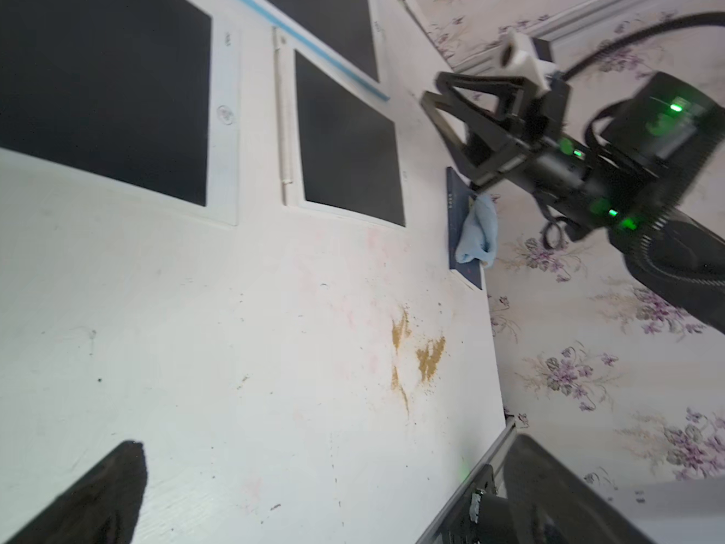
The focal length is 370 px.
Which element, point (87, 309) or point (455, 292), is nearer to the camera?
point (87, 309)

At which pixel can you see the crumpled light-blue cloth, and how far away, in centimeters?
(479, 233), 63.5 centimeters

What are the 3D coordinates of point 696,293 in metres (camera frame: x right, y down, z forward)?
(0.266, 0.015, 0.325)

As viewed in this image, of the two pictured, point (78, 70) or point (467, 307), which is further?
point (467, 307)

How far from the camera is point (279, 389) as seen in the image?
10.93 inches

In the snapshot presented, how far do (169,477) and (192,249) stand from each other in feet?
0.405

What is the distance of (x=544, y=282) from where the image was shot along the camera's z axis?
0.814 meters

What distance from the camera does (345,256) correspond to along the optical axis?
371 mm

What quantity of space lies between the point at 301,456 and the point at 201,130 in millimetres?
240

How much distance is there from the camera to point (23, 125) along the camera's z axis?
6.15 inches

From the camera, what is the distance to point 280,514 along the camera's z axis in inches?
10.48

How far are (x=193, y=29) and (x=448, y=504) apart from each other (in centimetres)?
56.1

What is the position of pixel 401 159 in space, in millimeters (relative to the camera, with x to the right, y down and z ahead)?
(53, -149, 515)

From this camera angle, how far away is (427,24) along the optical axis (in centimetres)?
74.0

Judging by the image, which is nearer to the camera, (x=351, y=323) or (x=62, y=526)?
(x=62, y=526)

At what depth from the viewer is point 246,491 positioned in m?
0.245

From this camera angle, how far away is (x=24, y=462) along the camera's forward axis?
5.89 inches

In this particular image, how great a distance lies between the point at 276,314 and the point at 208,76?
0.173m
